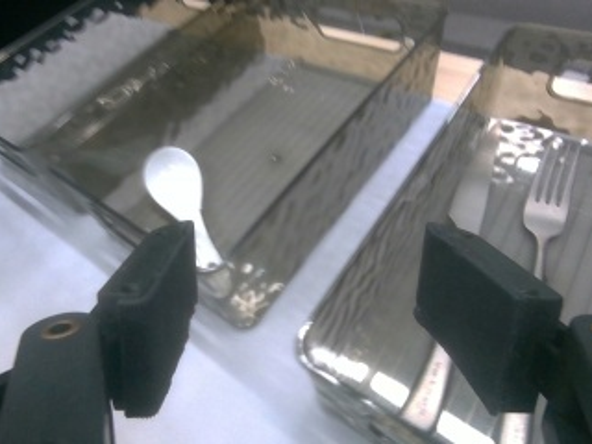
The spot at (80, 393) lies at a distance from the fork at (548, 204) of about 29.9 cm.
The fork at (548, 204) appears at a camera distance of 27.5 cm.
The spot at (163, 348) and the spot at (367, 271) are 14.5 cm apart.
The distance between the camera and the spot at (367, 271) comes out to 20.4 cm.
